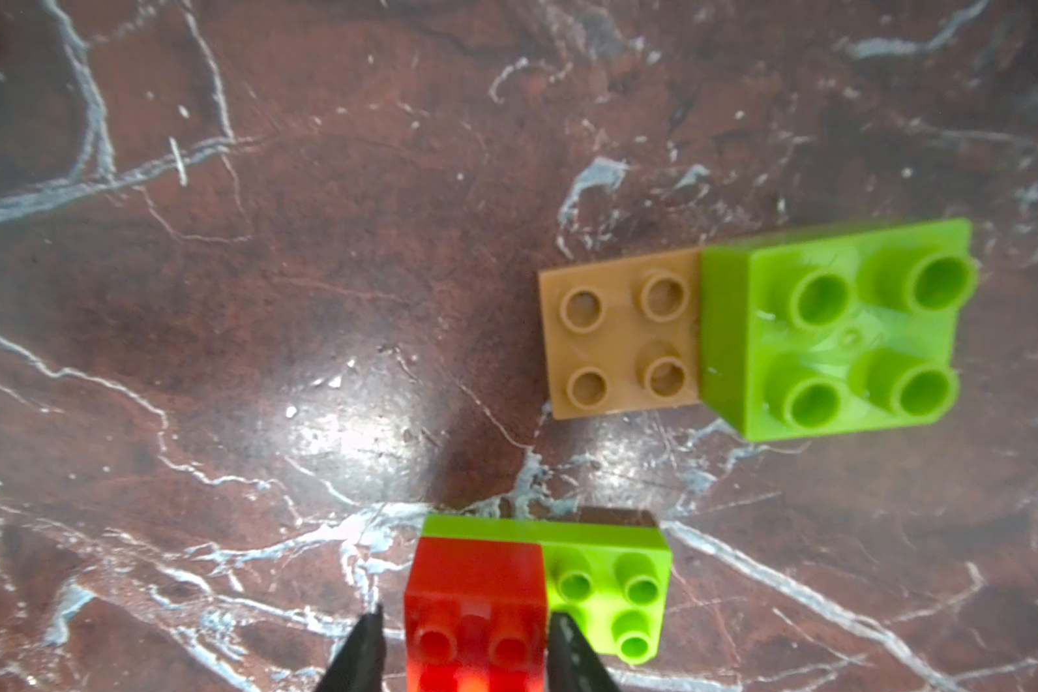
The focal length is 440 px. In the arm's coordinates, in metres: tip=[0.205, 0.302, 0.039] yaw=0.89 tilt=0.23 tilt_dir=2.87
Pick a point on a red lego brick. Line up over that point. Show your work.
Red lego brick: at (474, 582)
Spot straight below the gripper: (465, 632)
Error right in the image ~ 0.002 m
Error up in the image ~ 0.008 m
Image right, in the arm's axes = (cos(yaw), sin(yaw)) = (cos(0.89), sin(0.89)) = (0.629, 0.777)
Image up, in the arm's axes = (-sin(yaw), cos(yaw)) = (-0.777, 0.629)
Move = error right * image right + error up * image up = 0.002 * (0.629, 0.777) + 0.008 * (-0.777, 0.629) = (-0.005, 0.007) m
New position = tip + move = (0.205, 0.302) + (-0.005, 0.007) = (0.200, 0.309) m
Length of the move = sqrt((-0.005)**2 + 0.007**2) = 0.009 m
Lined up to begin with (within 0.02 m)? 0.009 < 0.02, so yes
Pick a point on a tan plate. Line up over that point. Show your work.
Tan plate: at (619, 340)
Spot straight below the gripper: (465, 632)
Error right in the image ~ 0.031 m
Error up in the image ~ 0.059 m
Image right, in the arm's axes = (cos(yaw), sin(yaw)) = (cos(0.89), sin(0.89)) = (0.629, 0.777)
Image up, in the arm's axes = (-sin(yaw), cos(yaw)) = (-0.777, 0.629)
Move = error right * image right + error up * image up = 0.031 * (0.629, 0.777) + 0.059 * (-0.777, 0.629) = (-0.026, 0.061) m
New position = tip + move = (0.205, 0.302) + (-0.026, 0.061) = (0.179, 0.363) m
Length of the move = sqrt((-0.026)**2 + 0.061**2) = 0.066 m
Lined up to begin with (within 0.02 m)? 0.066 >= 0.02, so no
